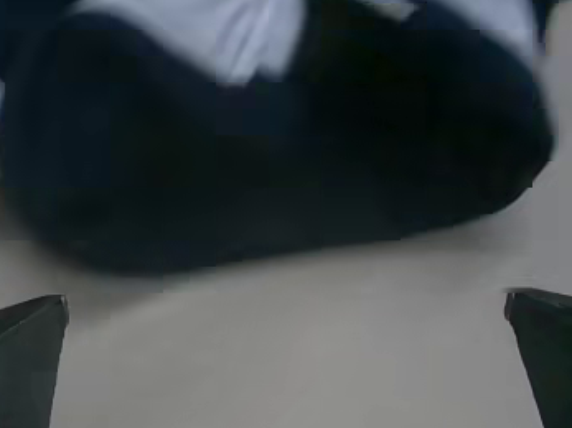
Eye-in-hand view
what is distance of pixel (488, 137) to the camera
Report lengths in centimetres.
about 20.5 centimetres
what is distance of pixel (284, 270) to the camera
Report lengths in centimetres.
about 20.0 centimetres
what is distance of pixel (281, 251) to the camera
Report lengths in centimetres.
about 20.2 centimetres
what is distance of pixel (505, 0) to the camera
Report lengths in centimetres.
about 21.8 centimetres
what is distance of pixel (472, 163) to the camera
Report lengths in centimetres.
about 20.9 centimetres
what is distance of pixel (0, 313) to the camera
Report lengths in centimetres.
about 8.5 centimetres
